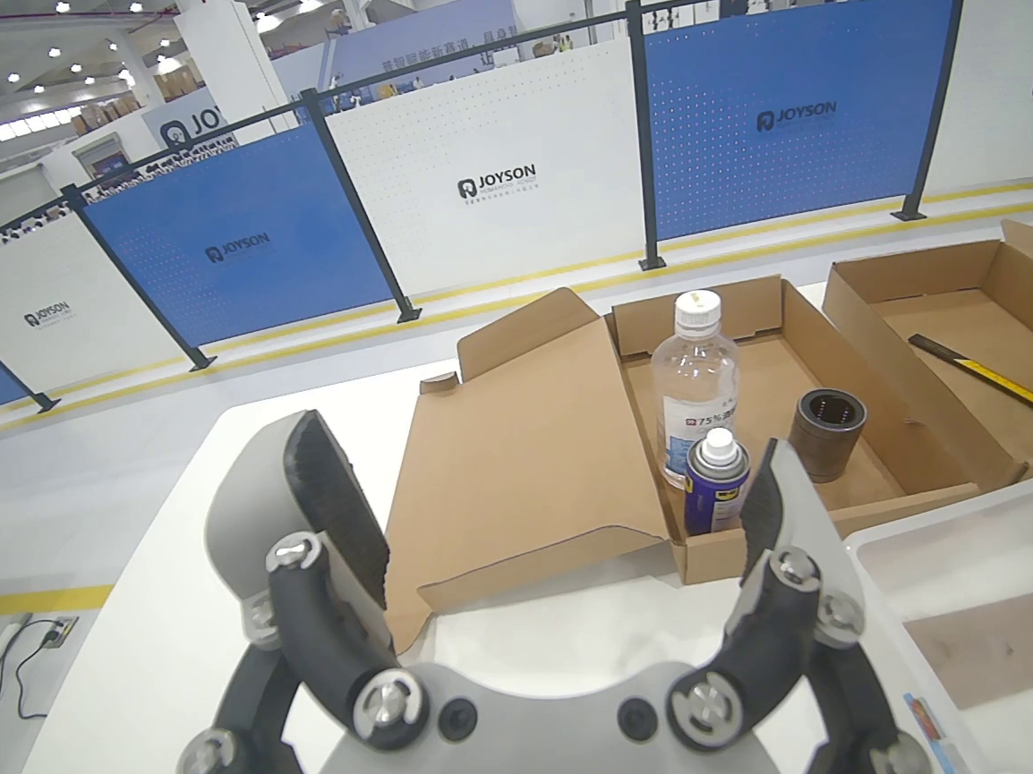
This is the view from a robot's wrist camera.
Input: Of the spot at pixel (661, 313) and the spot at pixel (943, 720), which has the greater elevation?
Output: The spot at pixel (943, 720).
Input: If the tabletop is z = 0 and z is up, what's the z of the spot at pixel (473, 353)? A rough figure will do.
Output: Around 0.04 metres.
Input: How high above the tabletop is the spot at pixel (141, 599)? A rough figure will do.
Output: Around 0.00 metres.
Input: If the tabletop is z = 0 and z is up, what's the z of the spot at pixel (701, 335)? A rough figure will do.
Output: Around 0.16 metres.
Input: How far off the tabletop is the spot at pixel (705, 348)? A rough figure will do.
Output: Around 0.15 metres.
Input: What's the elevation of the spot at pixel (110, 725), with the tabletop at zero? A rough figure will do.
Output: Around 0.00 metres.
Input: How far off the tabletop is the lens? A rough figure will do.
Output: Around 0.35 metres.
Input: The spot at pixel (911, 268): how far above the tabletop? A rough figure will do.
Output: Around 0.05 metres.
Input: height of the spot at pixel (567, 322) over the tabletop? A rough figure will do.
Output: Around 0.06 metres.
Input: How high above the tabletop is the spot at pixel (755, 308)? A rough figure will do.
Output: Around 0.04 metres.
